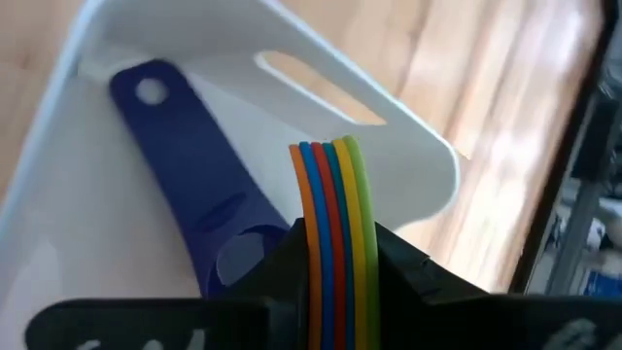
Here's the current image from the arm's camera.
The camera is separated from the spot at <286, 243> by 8.3 centimetres.
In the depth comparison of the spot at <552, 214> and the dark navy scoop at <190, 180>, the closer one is the dark navy scoop at <190, 180>.
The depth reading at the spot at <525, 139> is 38.7 centimetres.
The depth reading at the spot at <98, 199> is 12.3 centimetres.
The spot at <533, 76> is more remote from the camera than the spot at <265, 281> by 29.6 centimetres.
